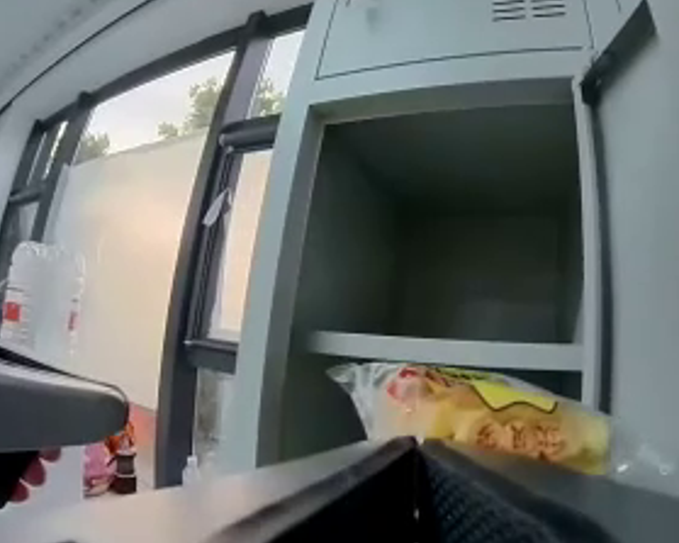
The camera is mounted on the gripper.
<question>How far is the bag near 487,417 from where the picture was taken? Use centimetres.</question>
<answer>About 11.6 cm from the camera.</answer>
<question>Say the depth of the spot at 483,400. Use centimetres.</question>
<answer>About 11.9 cm from the camera.</answer>
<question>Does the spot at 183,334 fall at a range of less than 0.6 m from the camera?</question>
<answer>Nope</answer>
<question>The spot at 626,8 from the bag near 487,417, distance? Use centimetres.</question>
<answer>Somewhere around 24.9 cm.</answer>
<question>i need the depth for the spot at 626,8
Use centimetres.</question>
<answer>About 15.0 cm.</answer>
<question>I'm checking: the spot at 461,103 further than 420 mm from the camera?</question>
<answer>Nope</answer>
